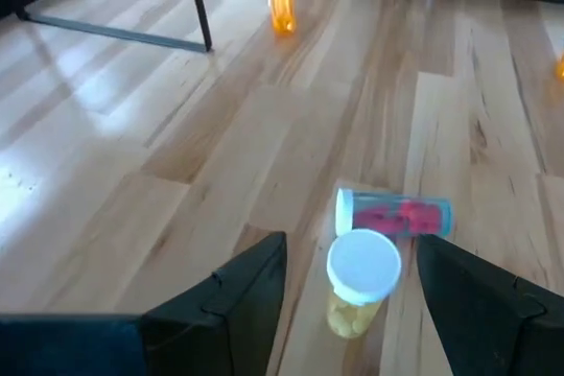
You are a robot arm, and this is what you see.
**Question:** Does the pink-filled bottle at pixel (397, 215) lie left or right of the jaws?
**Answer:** right

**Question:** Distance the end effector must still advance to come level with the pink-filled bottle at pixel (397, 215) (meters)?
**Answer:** 0.075 meters

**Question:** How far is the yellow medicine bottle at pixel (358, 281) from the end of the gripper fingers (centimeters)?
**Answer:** 1.4 centimeters

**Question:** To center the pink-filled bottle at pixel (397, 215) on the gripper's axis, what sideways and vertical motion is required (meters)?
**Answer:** right: 0.028 meters, down: 0.021 meters

